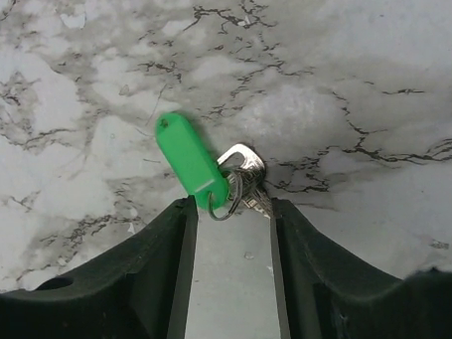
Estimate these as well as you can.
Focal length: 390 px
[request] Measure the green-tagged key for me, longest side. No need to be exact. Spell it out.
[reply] Five centimetres
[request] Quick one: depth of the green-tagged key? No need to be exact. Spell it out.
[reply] Eighteen centimetres
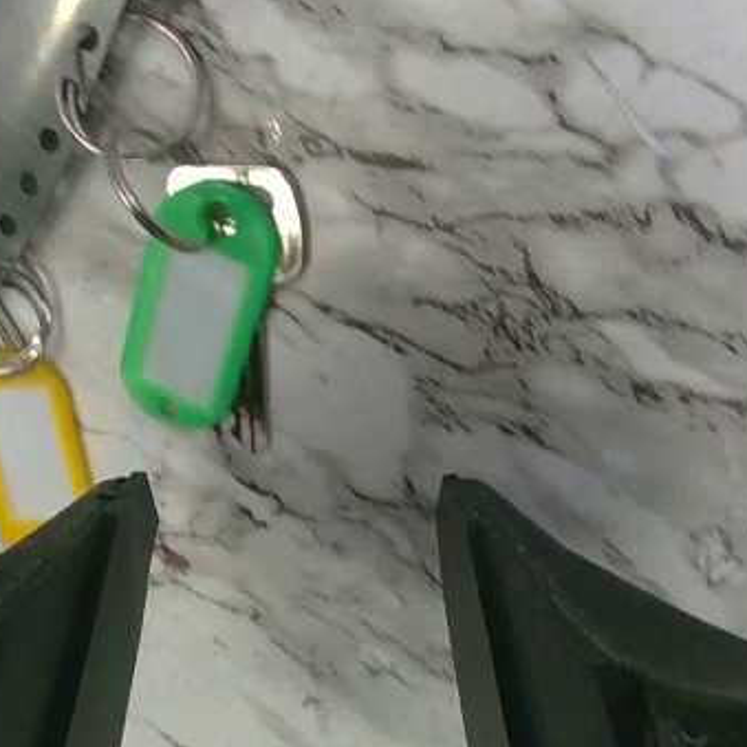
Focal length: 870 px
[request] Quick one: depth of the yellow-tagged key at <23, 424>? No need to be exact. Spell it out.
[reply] Seventeen centimetres
